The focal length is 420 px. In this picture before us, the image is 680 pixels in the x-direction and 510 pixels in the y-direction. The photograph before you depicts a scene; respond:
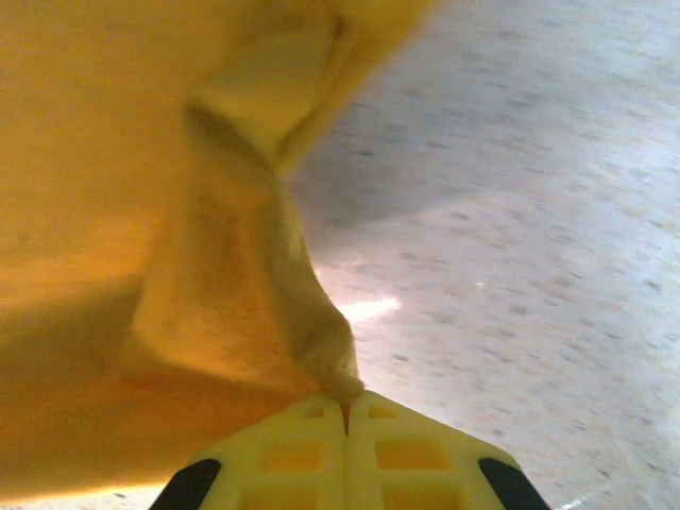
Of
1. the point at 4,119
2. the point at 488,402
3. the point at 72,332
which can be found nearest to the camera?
the point at 4,119

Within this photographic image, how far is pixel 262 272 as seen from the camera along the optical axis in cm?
12.1

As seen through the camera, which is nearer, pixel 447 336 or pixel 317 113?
pixel 317 113

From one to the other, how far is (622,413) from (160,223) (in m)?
0.195

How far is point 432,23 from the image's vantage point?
0.115 meters

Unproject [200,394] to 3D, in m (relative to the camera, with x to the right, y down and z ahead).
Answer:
(-0.048, 0.046, 0.141)

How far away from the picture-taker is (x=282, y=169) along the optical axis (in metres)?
0.127

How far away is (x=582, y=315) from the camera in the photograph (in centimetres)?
15.4

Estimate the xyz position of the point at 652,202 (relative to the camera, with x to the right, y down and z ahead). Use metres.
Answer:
(0.106, -0.019, 0.140)

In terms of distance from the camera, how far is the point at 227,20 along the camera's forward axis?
11.2 cm

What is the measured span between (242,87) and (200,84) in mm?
13

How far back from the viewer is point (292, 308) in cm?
11.8

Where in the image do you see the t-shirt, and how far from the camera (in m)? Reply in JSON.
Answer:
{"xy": [244, 276], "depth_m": 0.129}

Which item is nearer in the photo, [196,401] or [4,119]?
[4,119]

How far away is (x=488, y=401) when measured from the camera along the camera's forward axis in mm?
165

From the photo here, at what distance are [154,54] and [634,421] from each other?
225 mm

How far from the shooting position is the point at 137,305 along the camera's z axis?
0.138 metres
